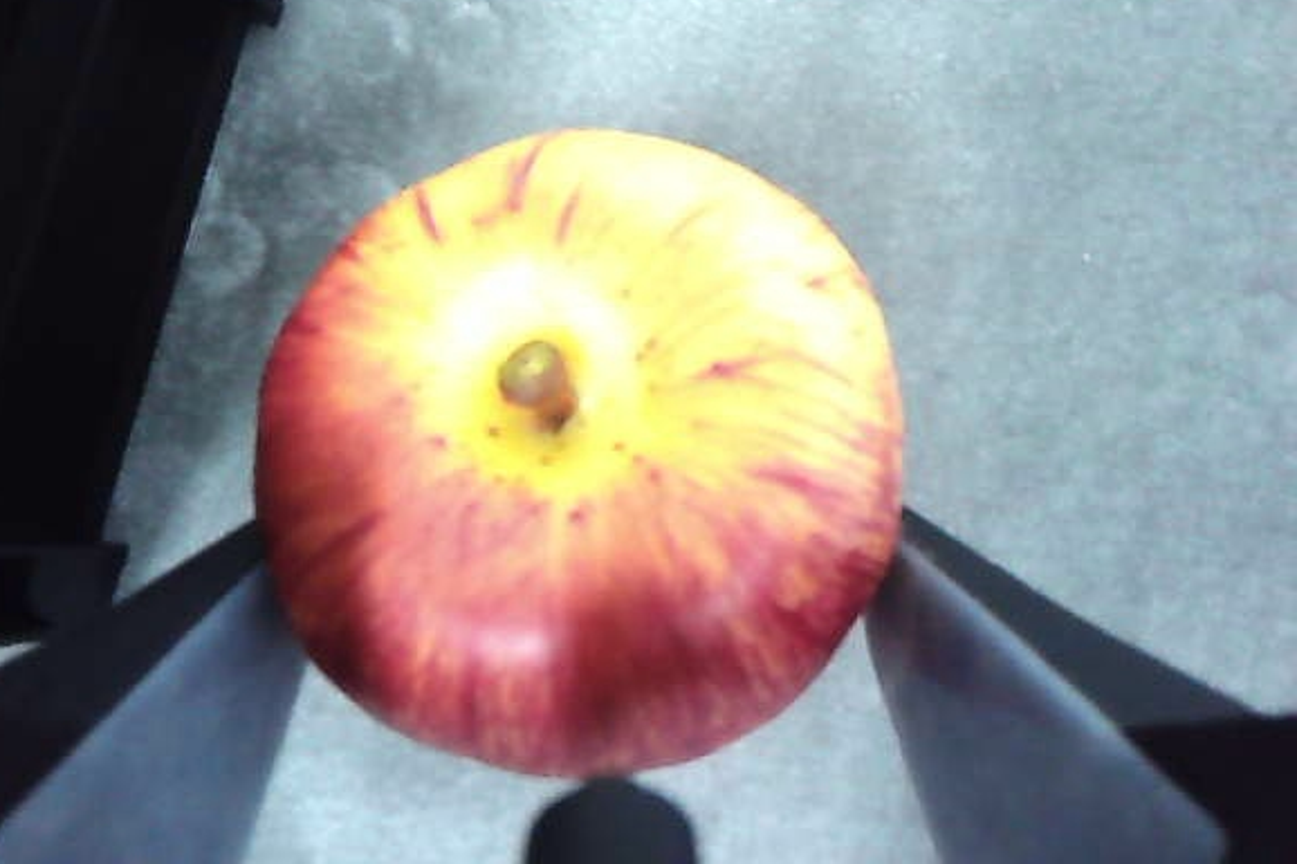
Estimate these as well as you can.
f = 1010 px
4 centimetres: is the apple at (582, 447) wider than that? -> Yes
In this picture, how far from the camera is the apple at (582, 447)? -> Around 9.8 centimetres.
